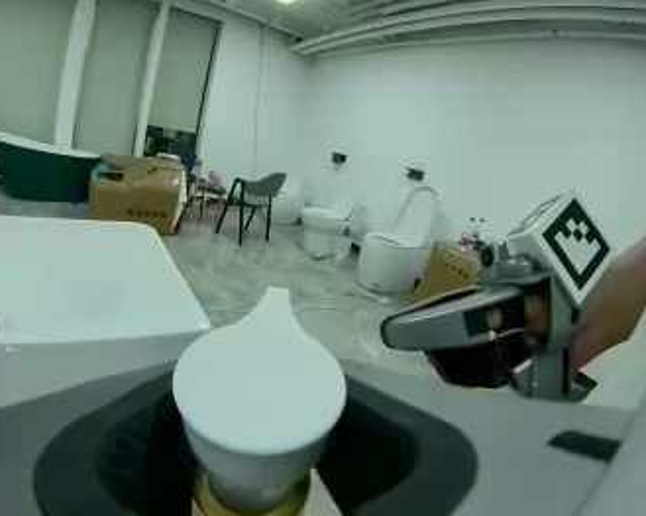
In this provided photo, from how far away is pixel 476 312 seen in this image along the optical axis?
21.7cm

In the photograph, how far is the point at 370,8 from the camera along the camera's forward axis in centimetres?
276.5

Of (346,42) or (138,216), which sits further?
(346,42)

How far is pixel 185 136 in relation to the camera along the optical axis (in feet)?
11.76

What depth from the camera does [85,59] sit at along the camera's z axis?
2.33 metres

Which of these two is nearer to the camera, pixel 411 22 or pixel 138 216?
pixel 138 216

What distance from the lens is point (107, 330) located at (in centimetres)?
50.7

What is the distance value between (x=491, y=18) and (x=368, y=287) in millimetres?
2593

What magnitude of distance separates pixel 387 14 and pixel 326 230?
247.2cm

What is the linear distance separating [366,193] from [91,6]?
4.12 meters

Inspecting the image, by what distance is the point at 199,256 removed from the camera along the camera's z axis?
236.5cm

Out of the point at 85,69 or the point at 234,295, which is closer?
the point at 234,295

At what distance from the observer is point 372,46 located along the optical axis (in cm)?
322.0

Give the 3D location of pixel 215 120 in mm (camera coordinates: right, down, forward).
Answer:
(-1437, -1906, 3616)

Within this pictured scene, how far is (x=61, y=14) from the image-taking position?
6.179 feet

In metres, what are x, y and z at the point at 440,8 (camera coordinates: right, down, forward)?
(1.236, -2.221, 2.213)

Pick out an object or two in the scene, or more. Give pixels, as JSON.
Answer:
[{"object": "bottle", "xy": [256, 397]}]

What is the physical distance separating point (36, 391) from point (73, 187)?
9.623ft
